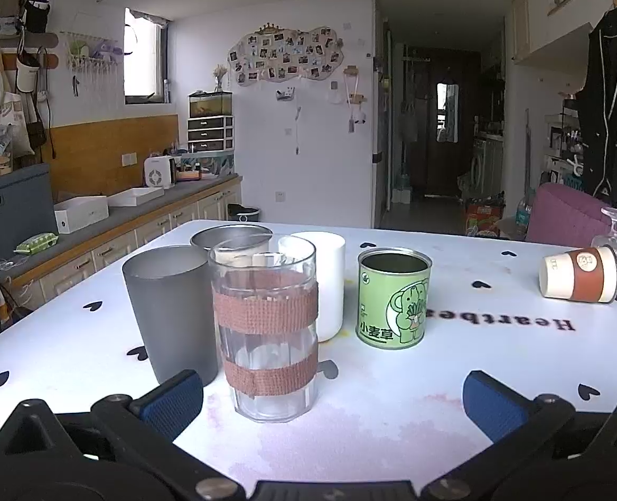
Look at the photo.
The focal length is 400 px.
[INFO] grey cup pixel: 173,314
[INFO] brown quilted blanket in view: no
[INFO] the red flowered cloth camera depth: not in this picture
